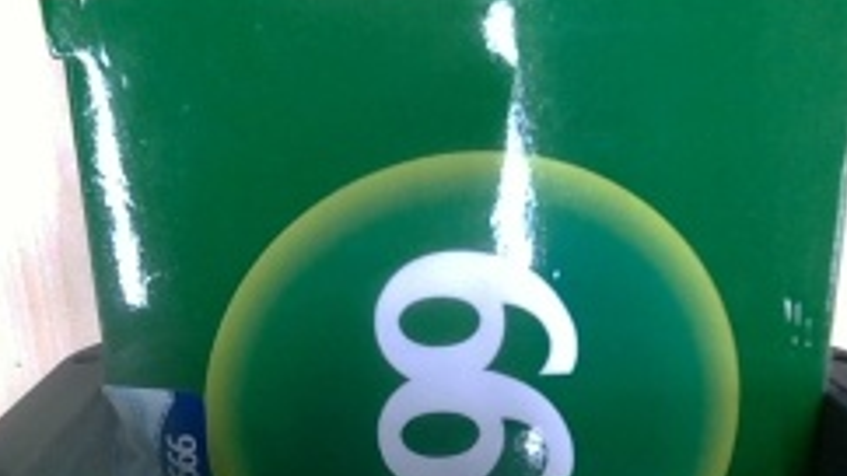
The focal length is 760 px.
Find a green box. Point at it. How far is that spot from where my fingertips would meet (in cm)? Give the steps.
Where the fingertips would meet: pixel (446, 387), depth ≈ 11.2 cm
Green box: pixel (463, 194), depth ≈ 7.1 cm
Ahead = object depth - fingertip depth = 7.1 - 11.2 = -4.1 cm
Right of the fingertips ≈ -0.2 cm
Down from the fingertips ≈ -2.1 cm
Distance = √(ahead² + right² + down²) = √((-4.1)² + (-0.2)² + (-2.1)²) = 4.6 cm
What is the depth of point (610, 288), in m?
0.073
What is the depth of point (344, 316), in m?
0.074
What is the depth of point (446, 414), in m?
0.076
